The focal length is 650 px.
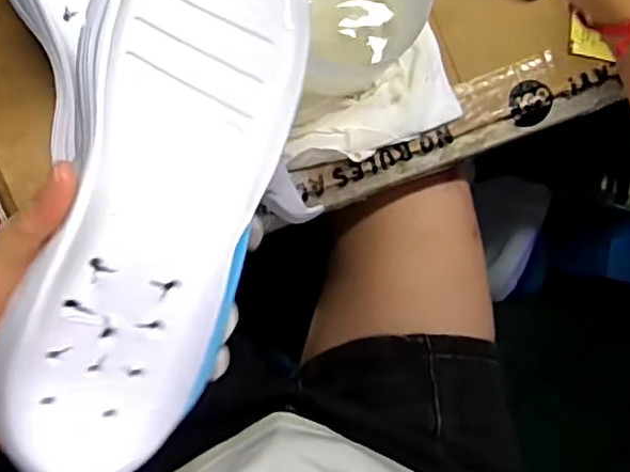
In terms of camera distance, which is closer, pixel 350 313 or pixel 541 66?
pixel 541 66

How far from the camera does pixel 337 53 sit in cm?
42.6

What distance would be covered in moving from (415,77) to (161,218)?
0.825 ft

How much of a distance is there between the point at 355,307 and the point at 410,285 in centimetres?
5.0

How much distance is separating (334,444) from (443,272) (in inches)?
6.17

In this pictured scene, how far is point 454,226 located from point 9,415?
372mm

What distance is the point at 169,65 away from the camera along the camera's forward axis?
262mm

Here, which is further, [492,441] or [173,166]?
[492,441]

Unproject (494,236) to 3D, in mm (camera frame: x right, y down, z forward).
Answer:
(270, -3, 999)

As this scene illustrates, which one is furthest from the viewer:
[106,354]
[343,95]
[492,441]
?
[492,441]

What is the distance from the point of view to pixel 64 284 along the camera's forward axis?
25.0cm

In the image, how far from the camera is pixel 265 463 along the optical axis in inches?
16.89

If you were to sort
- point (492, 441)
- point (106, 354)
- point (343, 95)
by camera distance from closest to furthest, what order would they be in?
point (106, 354), point (343, 95), point (492, 441)

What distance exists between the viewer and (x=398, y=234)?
0.524m

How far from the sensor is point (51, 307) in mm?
248

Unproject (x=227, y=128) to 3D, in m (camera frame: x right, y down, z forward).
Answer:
(-0.038, -0.047, 0.278)

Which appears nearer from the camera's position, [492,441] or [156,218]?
[156,218]

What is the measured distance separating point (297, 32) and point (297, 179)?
17.2 centimetres

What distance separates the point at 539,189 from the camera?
99.7cm

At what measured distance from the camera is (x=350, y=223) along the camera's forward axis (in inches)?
21.51

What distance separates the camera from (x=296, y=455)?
43.6cm

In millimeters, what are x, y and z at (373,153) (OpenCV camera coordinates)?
(40, -59, 453)

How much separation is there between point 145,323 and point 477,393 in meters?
0.332
